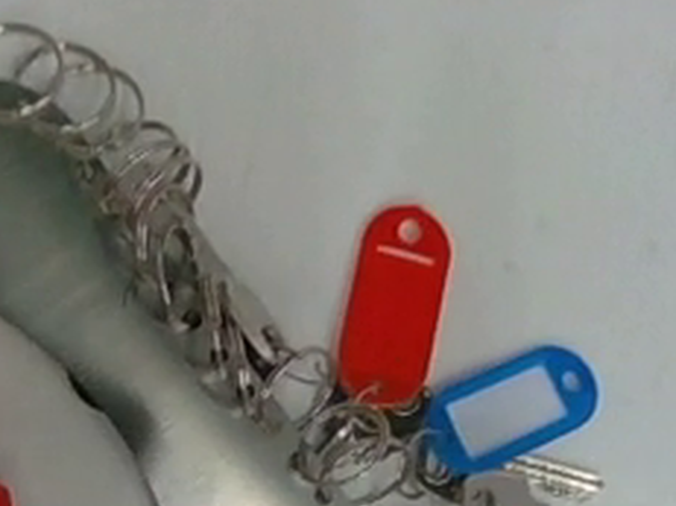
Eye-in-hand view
From the camera's view, which of the two is not the rightmost: the blue tag near (536, 396) or the red-tagged key near (393, 305)?
The red-tagged key
Which edge should a side-to-side scan start from, left or right, if the red-tagged key near (393, 305) is meant to come after the blue tag near (536, 396)?
Right
